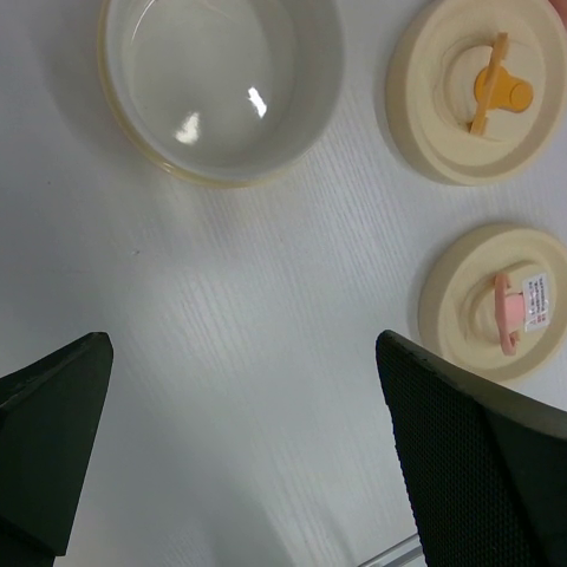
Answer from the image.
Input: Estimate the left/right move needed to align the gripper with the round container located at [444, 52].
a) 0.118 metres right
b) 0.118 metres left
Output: a
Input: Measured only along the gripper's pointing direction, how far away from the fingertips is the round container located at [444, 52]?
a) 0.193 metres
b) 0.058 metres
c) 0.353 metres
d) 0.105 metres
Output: a
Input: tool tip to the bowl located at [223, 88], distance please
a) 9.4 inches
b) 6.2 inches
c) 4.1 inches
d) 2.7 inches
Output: b
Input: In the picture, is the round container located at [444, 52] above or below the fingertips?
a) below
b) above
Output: b
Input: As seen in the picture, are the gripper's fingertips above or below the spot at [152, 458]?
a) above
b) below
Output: a
